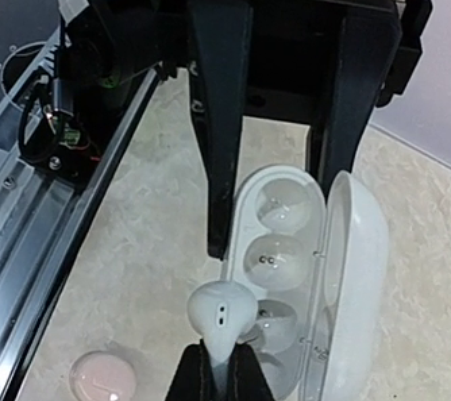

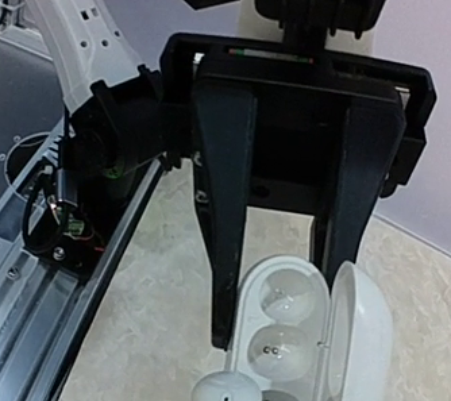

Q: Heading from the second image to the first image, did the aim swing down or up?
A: Down.
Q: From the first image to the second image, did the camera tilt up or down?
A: Up.
